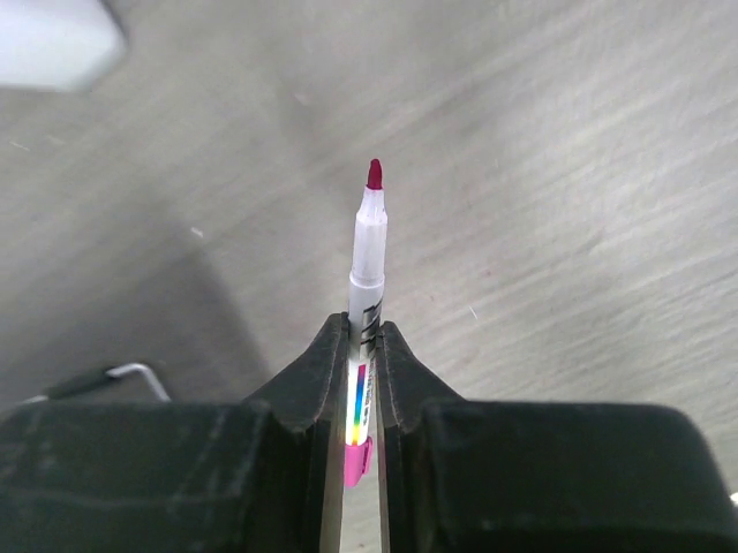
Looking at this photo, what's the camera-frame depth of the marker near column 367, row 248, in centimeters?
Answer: In this image, the depth of the marker near column 367, row 248 is roughly 13.1 cm.
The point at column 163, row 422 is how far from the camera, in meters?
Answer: The camera is separated from the point at column 163, row 422 by 0.033 m.
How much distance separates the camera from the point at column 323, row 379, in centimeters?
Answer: The range from the camera to the point at column 323, row 379 is 9.3 cm.
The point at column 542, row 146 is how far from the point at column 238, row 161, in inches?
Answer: The Euclidean distance from the point at column 238, row 161 to the point at column 542, row 146 measures 6.2 in.
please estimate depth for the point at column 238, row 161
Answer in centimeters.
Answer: Seen from the camera, the point at column 238, row 161 lies at a depth of 24.0 cm.
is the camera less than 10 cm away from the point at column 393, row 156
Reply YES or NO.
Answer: NO
